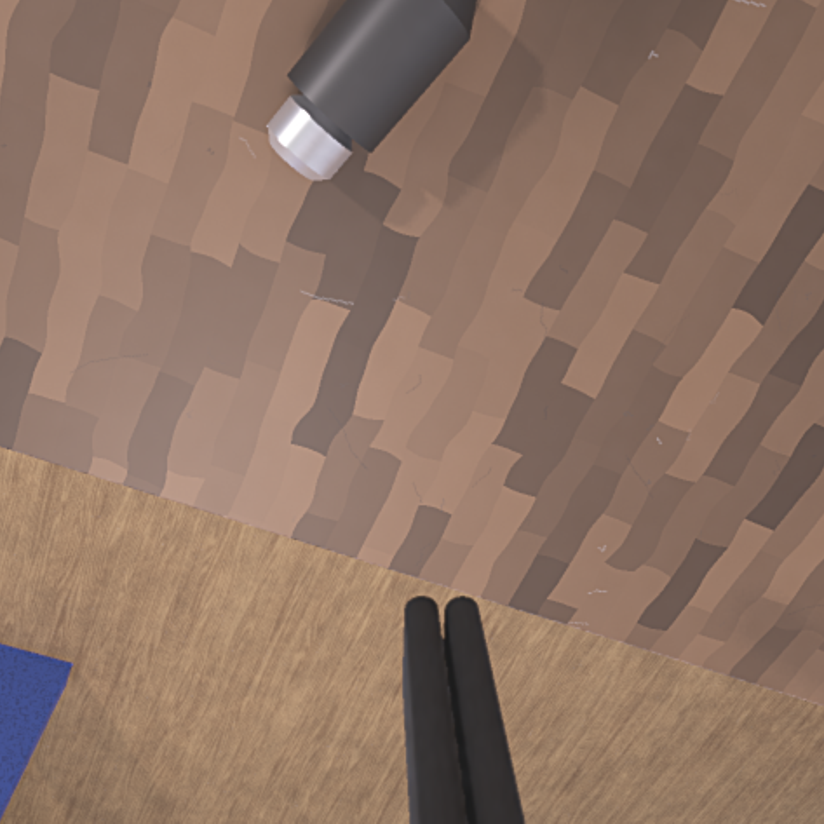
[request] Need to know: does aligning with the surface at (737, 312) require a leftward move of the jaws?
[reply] No.
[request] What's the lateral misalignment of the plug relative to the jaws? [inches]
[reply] 0.4 inches left.
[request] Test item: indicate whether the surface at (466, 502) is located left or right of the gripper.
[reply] Right.
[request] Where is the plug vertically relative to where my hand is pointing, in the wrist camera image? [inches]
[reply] 3.2 inches up.
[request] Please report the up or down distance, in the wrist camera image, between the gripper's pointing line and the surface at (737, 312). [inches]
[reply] 0.7 inches up.
